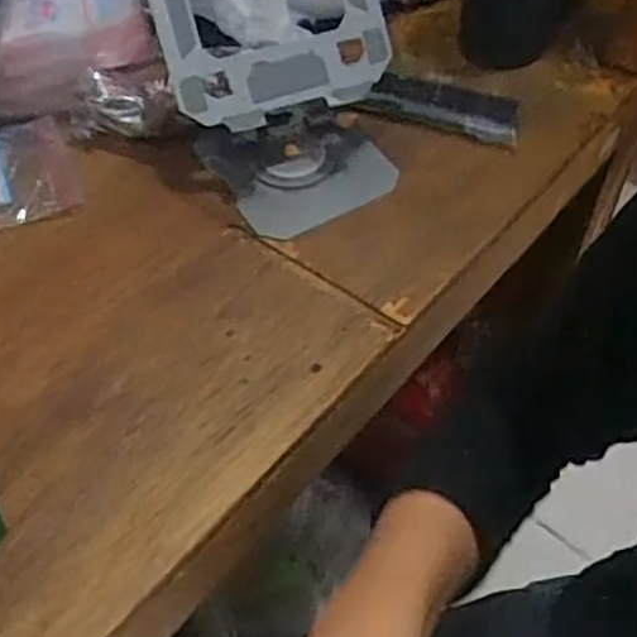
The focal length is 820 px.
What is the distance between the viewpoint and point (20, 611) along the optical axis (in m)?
0.403

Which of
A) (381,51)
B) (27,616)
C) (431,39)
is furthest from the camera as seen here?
(431,39)

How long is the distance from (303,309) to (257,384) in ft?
0.202

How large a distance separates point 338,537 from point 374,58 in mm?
568

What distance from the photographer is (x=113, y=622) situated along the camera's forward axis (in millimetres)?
402

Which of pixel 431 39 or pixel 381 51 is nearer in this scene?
pixel 381 51

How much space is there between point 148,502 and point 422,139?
12.62 inches

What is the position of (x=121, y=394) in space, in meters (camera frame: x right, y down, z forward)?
(-0.115, 0.045, 0.479)

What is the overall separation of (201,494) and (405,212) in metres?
0.241

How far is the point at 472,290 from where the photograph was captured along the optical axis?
0.551 m

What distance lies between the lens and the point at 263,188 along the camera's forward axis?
574 mm

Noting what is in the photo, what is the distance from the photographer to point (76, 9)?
1.974 feet

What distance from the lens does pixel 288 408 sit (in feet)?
1.549

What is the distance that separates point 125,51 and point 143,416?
285mm

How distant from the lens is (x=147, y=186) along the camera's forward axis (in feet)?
1.906

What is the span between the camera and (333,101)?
0.548 meters

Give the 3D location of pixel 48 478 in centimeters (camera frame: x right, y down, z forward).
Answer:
(-14.7, 8.7, 44.8)

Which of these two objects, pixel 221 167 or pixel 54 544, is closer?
pixel 54 544

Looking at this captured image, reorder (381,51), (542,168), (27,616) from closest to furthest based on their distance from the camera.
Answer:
(27,616)
(381,51)
(542,168)

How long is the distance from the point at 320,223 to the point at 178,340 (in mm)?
139

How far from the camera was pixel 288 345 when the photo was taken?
49.7 cm

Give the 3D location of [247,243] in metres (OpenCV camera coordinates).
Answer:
(-0.048, -0.050, 0.548)

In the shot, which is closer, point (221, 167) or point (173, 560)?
point (173, 560)
